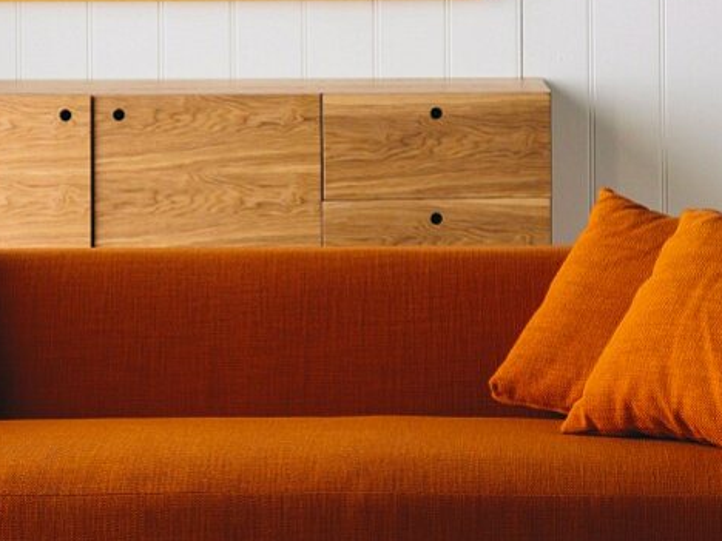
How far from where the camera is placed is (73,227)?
3.88 m

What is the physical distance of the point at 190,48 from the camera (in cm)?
429

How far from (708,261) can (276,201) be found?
115 cm

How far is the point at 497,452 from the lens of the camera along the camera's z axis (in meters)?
2.76

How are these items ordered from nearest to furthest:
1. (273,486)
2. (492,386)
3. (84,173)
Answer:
(273,486) < (492,386) < (84,173)

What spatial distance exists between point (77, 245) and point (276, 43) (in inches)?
27.8

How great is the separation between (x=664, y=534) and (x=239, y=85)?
172 centimetres

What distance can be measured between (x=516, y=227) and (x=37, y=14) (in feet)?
3.91

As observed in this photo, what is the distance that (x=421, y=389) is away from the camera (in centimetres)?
330

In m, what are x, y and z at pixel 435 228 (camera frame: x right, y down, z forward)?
(0.15, -0.08, 3.90)

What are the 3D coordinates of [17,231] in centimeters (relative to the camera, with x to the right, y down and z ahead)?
(-69, -8, 387)

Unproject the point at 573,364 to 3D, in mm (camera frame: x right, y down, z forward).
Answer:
(334, 148, 3113)

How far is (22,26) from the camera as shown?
168 inches

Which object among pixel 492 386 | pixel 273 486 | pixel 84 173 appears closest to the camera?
pixel 273 486

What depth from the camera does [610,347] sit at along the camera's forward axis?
9.82ft

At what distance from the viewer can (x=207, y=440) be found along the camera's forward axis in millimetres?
2824

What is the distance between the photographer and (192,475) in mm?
2676

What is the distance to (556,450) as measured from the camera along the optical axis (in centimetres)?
278

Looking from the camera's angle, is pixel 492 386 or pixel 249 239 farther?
pixel 249 239

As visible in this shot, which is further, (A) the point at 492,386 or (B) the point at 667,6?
(B) the point at 667,6

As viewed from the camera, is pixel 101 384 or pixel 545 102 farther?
pixel 545 102

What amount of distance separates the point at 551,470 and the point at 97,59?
6.38ft

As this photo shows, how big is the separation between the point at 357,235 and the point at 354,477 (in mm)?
1257
